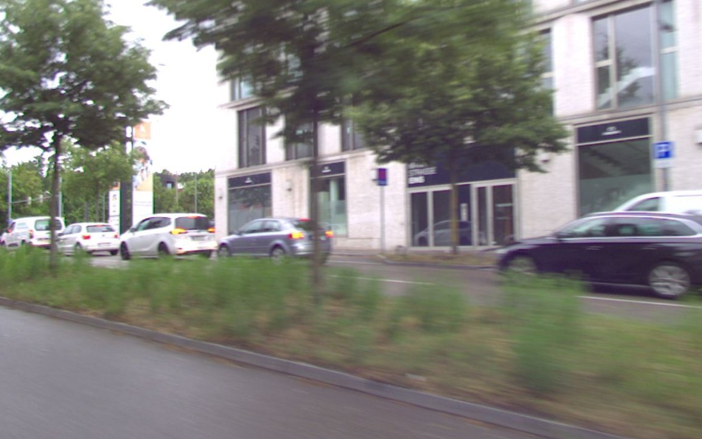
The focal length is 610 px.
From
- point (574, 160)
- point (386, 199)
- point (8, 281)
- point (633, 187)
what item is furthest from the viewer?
point (386, 199)

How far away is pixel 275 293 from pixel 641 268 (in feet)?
20.6

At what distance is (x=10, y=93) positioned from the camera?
42.9ft

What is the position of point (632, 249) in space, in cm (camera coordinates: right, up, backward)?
(488, -51, -1044)

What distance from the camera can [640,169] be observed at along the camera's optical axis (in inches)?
917

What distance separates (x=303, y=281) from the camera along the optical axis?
914 cm

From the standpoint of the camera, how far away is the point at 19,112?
14.6 metres

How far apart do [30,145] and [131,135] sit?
222 centimetres

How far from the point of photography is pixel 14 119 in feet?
42.4

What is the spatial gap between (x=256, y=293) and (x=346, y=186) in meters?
26.2

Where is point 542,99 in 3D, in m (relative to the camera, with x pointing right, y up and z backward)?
(5.24, 3.20, -16.46)

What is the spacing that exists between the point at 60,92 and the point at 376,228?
16090mm

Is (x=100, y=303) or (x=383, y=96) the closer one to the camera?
(x=383, y=96)

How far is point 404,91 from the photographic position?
854 centimetres

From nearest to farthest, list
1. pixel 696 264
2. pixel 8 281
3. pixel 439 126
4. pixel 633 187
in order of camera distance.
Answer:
pixel 696 264 < pixel 8 281 < pixel 439 126 < pixel 633 187

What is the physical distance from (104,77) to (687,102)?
17.0 meters

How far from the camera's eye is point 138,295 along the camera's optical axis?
10052mm

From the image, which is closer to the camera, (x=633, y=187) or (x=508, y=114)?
(x=508, y=114)

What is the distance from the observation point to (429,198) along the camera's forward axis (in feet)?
96.9

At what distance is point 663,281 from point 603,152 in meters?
16.8

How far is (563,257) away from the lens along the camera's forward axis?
1124 centimetres

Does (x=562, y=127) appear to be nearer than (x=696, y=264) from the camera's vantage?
No

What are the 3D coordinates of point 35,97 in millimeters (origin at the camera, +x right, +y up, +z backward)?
(-6540, 2446, -12751)
